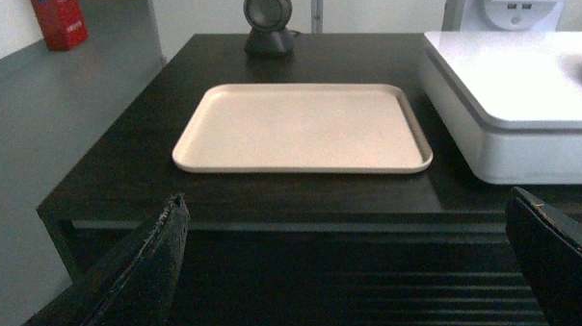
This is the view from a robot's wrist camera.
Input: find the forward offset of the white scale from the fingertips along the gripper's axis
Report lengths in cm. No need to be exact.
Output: 23 cm
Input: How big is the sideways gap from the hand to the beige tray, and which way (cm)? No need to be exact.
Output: left: 8 cm
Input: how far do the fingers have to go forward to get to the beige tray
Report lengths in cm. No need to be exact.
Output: 37 cm
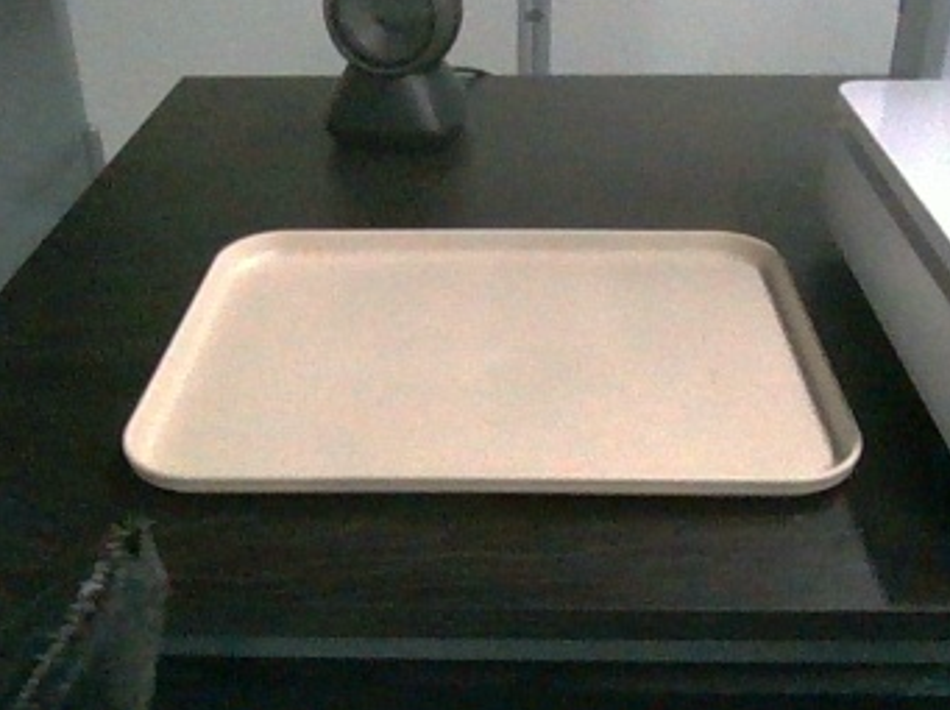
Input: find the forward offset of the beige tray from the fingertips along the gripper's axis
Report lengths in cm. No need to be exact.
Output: 36 cm
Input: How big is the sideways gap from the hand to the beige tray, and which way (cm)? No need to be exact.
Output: right: 5 cm
